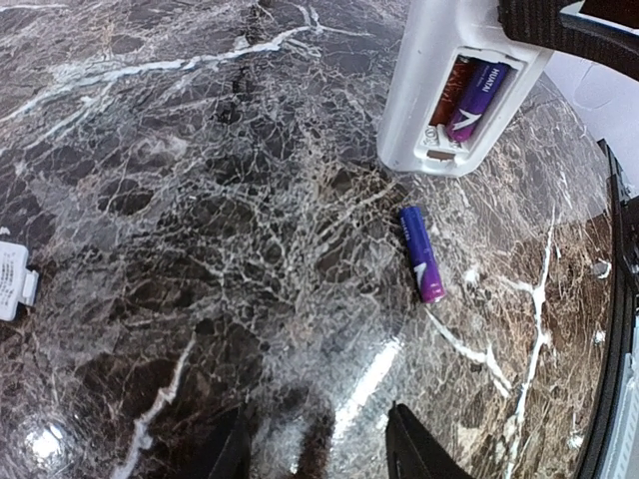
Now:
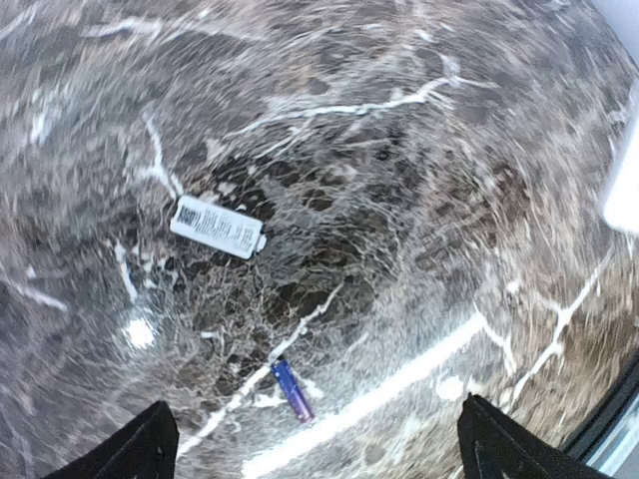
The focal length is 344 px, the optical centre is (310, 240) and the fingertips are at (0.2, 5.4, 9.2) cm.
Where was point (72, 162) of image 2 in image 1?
out of view
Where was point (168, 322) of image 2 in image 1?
out of view
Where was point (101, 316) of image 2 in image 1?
out of view
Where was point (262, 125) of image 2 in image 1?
[41, 101]
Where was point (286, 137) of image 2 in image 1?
[74, 111]
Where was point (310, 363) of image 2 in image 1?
out of view
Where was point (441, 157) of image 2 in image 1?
[319, 111]
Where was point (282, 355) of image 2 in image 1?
out of view
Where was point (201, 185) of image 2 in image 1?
out of view
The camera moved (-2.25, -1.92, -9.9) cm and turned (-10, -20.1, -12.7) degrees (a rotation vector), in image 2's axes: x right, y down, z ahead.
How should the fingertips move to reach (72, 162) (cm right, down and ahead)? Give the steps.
In image 1: out of view, so can't triangulate
Estimated depth ≈ 20.2 cm
Right of the camera ≈ -17.2 cm
Down from the camera ≈ -5.7 cm
From the fingertips = (right, down, depth) - fingertips = (-17.2, -5.7, 20.2) - (0.2, 5.4, 9.2) = (-17.4, -11.1, 11.0) cm
If I closed now, would that point be between the fingertips? no
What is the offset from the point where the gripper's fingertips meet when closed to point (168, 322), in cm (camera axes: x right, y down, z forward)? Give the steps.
In image 1: out of view, so can't triangulate
Estimated depth ≈ 19.7 cm
Right of the camera ≈ -8.9 cm
Down from the camera ≈ 5.1 cm
From the fingertips = (right, down, depth) - fingertips = (-8.9, 5.1, 19.7) - (0.2, 5.4, 9.2) = (-9.1, -0.3, 10.5) cm
If I closed now, would that point be between the fingertips? no
